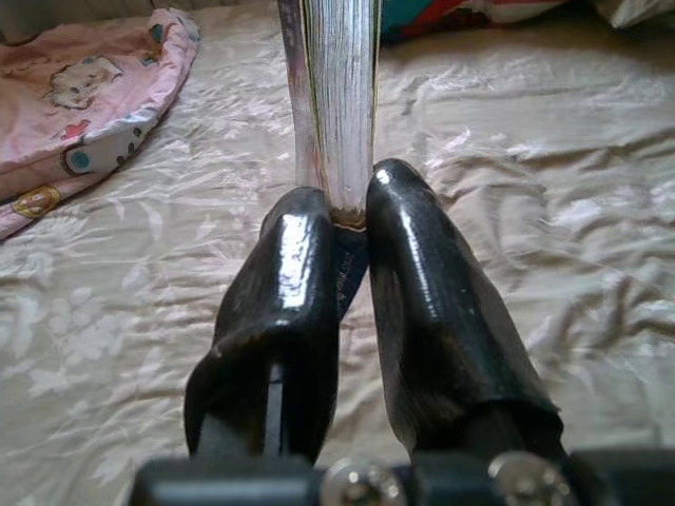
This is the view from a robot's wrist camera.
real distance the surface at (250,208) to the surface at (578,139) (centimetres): 53
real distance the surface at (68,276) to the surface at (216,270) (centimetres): 22
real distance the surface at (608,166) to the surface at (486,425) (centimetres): 69
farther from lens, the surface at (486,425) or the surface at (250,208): surface at (250,208)
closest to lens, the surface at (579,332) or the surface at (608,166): surface at (579,332)
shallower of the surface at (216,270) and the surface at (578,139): surface at (216,270)
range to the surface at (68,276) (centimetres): 59
